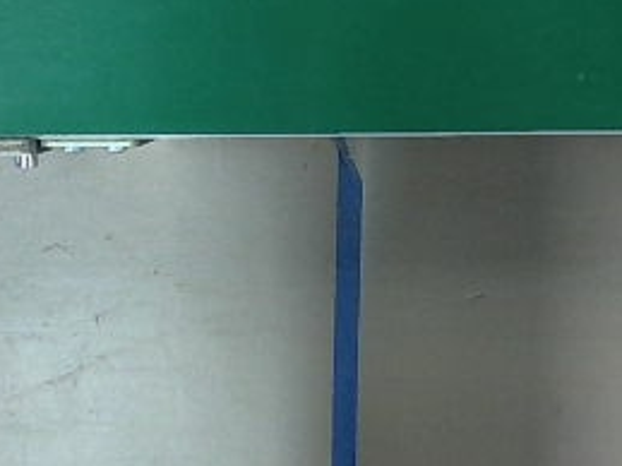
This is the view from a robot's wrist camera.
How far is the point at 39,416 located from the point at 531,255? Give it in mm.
Roughly 212 mm in a straight line.
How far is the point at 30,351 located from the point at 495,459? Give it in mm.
Roughly 197 mm in a straight line.
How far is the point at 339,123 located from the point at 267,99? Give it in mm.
Roughly 25 mm in a straight line.
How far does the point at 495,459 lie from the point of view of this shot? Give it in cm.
About 46.4 cm.
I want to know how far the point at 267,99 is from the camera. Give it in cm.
Looks like 37.2 cm.
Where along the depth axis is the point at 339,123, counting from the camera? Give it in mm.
That's 373 mm.
